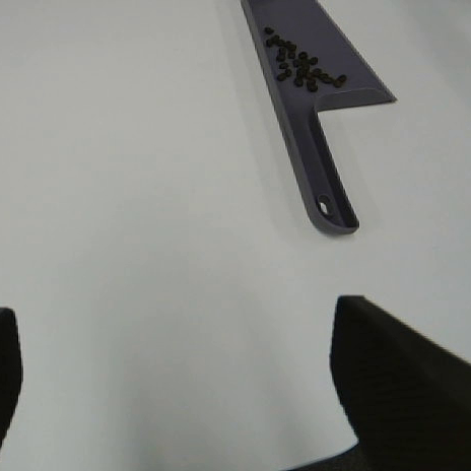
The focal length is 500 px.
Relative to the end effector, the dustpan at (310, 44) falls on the right.
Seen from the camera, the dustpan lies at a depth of 0.492 m.
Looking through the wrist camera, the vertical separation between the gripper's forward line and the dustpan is 0.045 m up.
